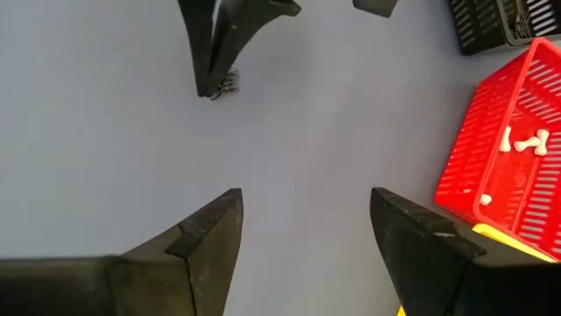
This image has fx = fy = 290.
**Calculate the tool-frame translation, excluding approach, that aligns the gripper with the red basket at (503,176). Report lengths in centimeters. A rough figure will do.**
20 cm right / 5 cm down

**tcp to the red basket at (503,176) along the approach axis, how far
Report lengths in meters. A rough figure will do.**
0.14 m

